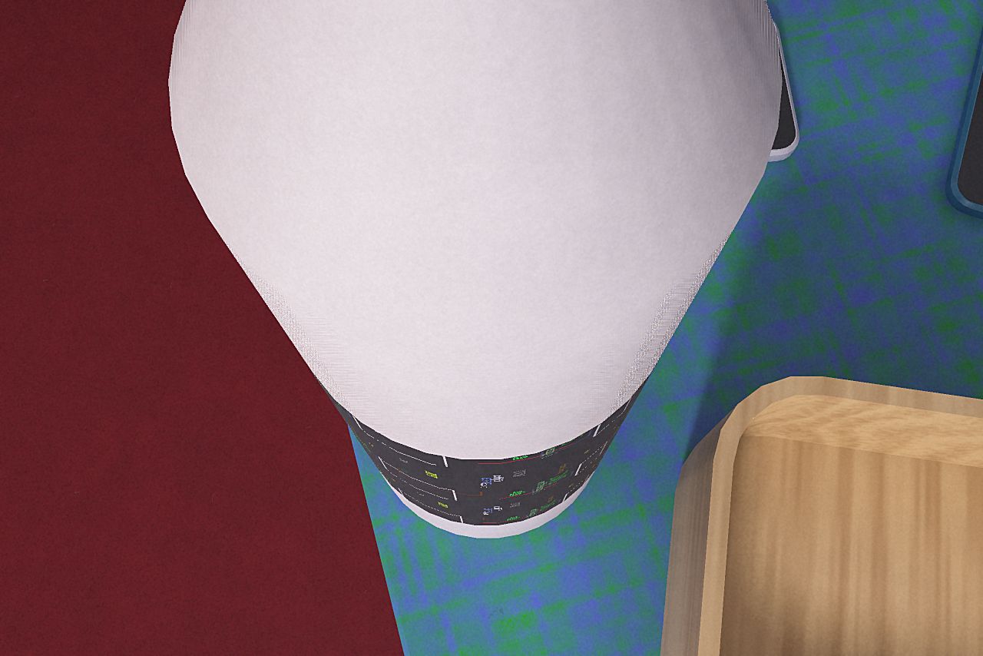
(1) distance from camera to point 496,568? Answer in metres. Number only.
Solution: 0.340
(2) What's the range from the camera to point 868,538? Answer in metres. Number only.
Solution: 0.339
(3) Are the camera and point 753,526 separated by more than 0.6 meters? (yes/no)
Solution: No
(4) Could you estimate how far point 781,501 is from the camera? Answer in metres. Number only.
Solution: 0.344
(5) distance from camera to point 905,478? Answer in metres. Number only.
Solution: 0.346
